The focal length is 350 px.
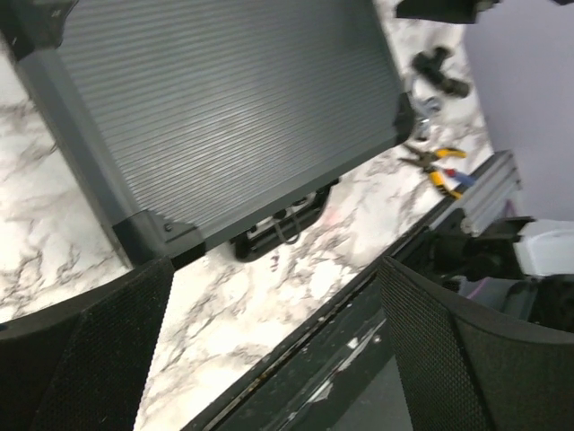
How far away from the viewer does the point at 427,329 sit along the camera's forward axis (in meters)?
0.097

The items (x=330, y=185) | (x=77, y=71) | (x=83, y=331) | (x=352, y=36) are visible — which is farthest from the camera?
(x=330, y=185)

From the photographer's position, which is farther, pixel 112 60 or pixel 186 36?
pixel 186 36

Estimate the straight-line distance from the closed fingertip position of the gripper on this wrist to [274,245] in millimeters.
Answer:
249

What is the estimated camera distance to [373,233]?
51.0cm

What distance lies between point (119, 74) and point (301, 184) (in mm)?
159

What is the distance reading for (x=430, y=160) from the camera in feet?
1.841

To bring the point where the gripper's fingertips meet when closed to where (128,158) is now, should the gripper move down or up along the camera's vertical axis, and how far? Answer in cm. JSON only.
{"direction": "up", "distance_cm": 6.1}

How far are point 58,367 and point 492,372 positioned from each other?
0.091 meters

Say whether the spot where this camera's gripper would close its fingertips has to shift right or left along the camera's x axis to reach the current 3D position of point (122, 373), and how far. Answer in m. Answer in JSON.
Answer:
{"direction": "left", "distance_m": 0.044}

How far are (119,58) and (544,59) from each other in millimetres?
665

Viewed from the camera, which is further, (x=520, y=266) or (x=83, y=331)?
(x=520, y=266)

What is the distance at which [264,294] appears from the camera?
41.3 centimetres

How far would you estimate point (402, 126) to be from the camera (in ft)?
1.241

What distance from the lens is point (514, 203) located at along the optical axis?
2.411ft

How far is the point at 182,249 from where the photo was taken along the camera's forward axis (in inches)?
9.84

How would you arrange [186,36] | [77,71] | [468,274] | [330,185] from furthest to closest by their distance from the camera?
1. [468,274]
2. [330,185]
3. [186,36]
4. [77,71]

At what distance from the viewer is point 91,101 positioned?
0.226 m

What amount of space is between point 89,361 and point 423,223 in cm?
55.6

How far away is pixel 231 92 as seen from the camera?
0.910ft

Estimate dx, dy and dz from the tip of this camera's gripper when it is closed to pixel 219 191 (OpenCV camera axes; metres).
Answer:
(-0.048, -0.040, 0.121)

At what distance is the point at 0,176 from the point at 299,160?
0.795 feet

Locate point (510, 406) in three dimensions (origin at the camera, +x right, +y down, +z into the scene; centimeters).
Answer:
(4.0, 3.4, 6.3)

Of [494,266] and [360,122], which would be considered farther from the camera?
[494,266]

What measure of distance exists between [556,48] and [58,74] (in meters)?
0.700

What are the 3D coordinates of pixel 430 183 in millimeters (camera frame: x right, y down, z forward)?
(234, -60, 581)

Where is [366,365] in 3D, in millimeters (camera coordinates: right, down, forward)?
(109, 208, 502)
